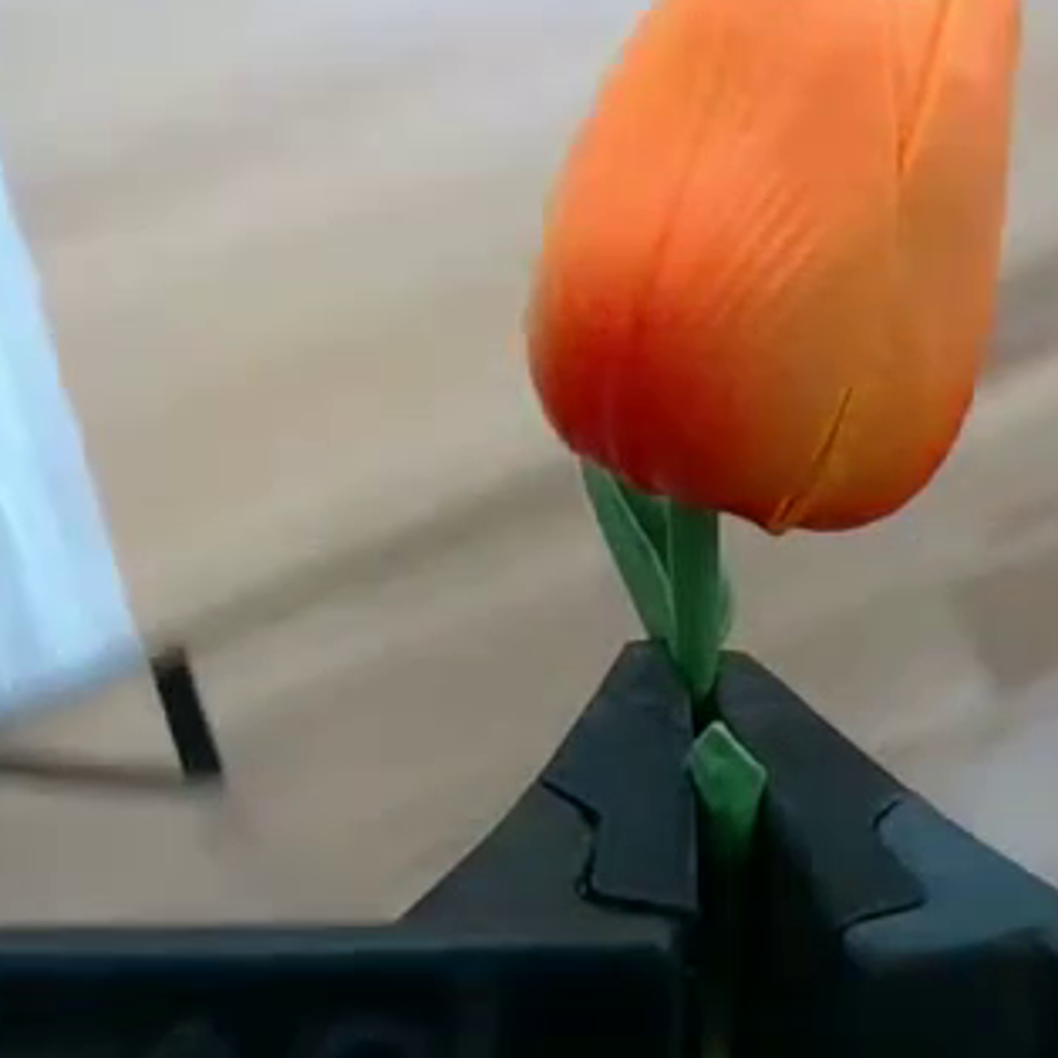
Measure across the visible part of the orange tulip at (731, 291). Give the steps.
True size ≈ 3.5 cm
Edge pixels: (539, 260), (984, 334)
Size in pixels = √((984 - 539)² + (334 - 260)²) = 451 px
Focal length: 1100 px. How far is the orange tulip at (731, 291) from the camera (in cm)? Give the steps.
Depth = focal length × true size / size in pixels = 1100 × 3.5 / 451 = 8.5 cm
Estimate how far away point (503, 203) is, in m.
0.223
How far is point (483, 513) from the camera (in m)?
0.207
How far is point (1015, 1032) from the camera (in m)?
0.040
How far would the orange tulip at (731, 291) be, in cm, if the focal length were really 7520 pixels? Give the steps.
Depth = focal length × true size / size in pixels = 7520 × 3.5 / 451 = 58.4 cm
